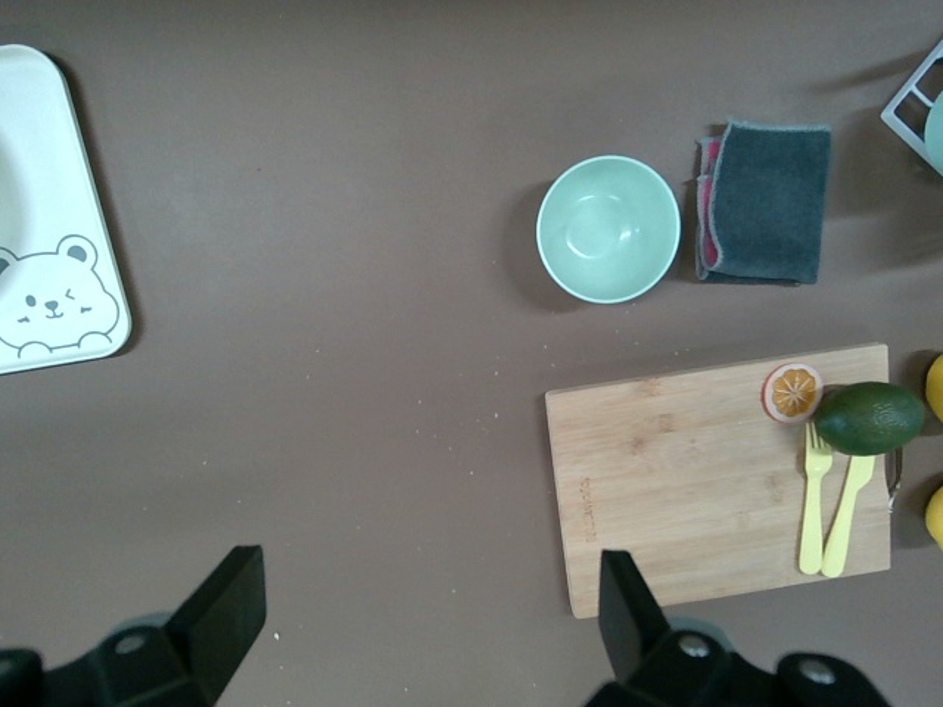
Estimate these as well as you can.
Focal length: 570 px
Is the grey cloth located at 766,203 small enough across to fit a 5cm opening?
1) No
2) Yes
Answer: 1)
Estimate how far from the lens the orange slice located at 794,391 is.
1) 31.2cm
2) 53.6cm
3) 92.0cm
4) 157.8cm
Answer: 2)
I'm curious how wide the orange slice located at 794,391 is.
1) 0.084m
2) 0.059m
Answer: 2)
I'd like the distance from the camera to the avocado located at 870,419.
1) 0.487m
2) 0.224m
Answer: 1)
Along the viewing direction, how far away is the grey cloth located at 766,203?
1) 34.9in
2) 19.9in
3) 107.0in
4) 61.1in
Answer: 2)
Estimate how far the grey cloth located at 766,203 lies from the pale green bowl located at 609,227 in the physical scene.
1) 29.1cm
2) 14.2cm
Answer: 2)
